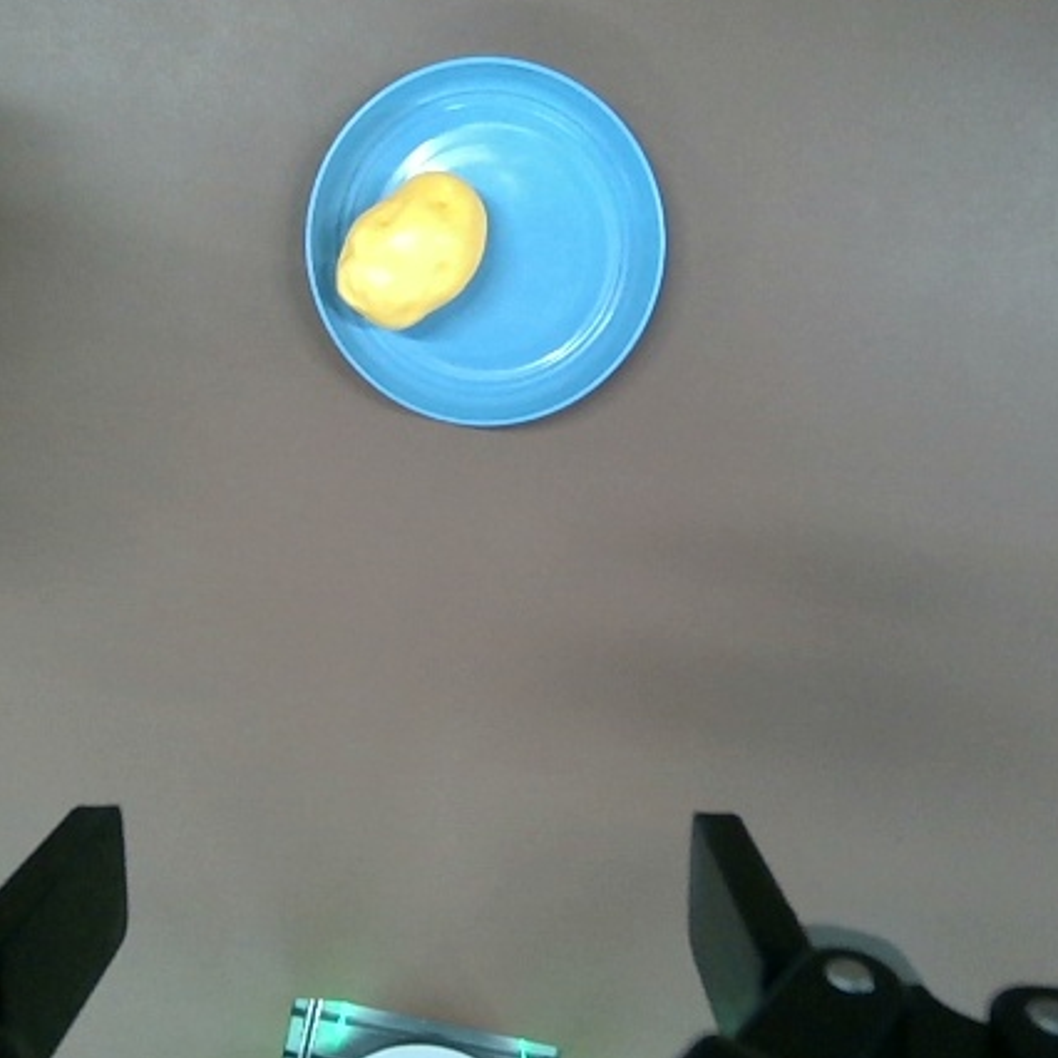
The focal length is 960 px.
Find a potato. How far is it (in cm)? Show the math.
Location: (413, 249)
Edge pixels: (354, 309), (473, 190)
Span in pixels = sqrt((473 - 354)^2 + (309 - 190)^2) = 168 px
Real span ≈ 9.0 cm
Depth = focal length * real span / span in pixels = 960 * 9.0 / 168 = 51.4 cm
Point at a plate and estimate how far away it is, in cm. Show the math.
Location: (552, 343)
Edge pixels: (485, 58), (485, 425)
Span in pixels = 425 - 58 = 367 px
Real span ≈ 19.9 cm
Depth = focal length * real span / span in pixels = 960 * 19.9 / 367 = 52.1 cm
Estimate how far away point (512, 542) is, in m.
0.592
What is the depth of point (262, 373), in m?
0.573
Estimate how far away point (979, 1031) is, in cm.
10.1
